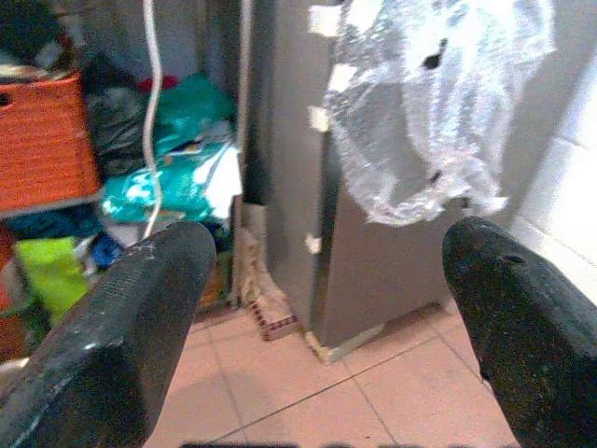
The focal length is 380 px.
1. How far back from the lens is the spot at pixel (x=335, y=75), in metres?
0.537 m
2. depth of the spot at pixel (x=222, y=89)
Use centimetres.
92.9 cm
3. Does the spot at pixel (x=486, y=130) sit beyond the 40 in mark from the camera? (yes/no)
no
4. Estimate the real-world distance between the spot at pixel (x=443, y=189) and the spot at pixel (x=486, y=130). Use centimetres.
11.7 cm
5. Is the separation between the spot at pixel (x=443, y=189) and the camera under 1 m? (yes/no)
yes
